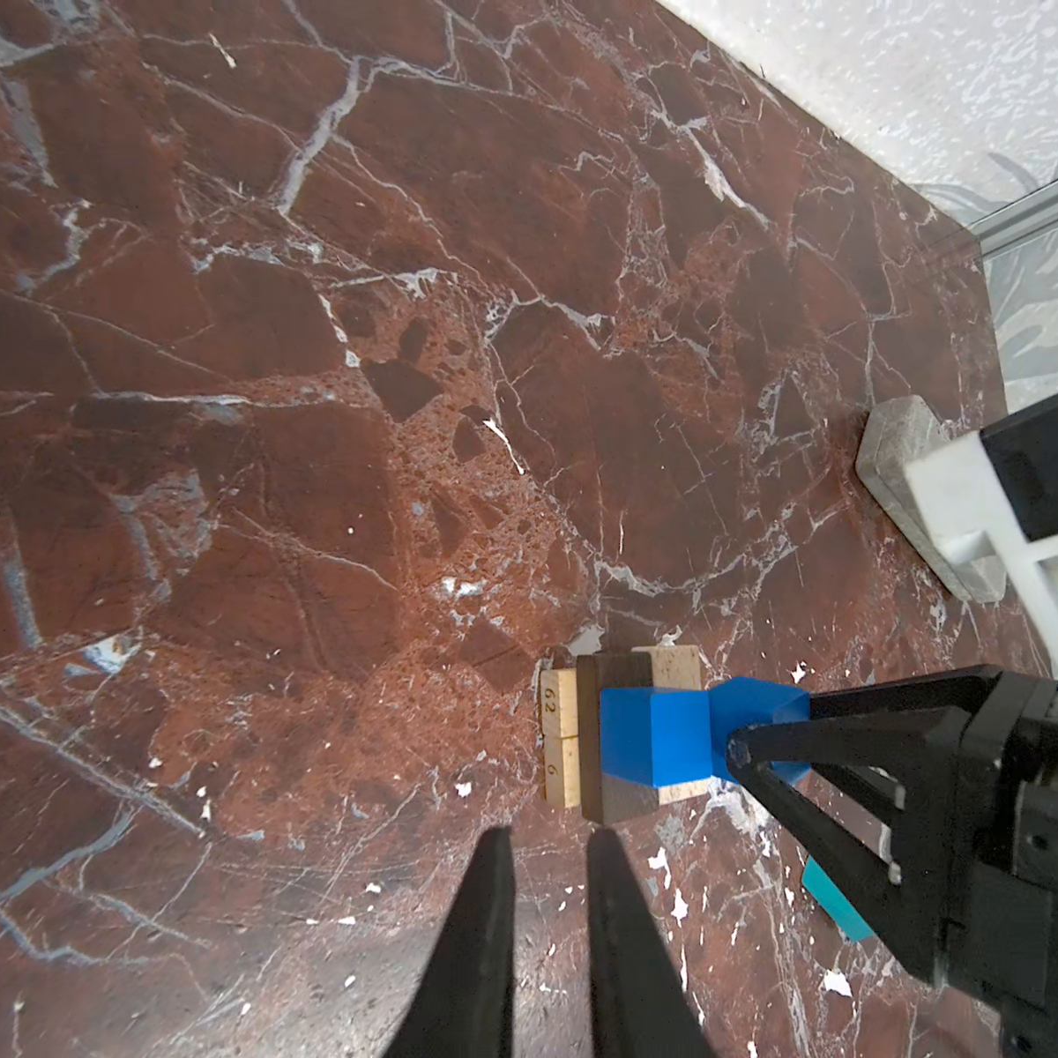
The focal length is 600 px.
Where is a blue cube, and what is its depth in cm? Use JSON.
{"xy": [653, 725], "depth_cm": 20.8}
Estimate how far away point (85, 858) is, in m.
0.164
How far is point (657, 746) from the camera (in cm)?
20.7
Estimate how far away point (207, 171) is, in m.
0.209
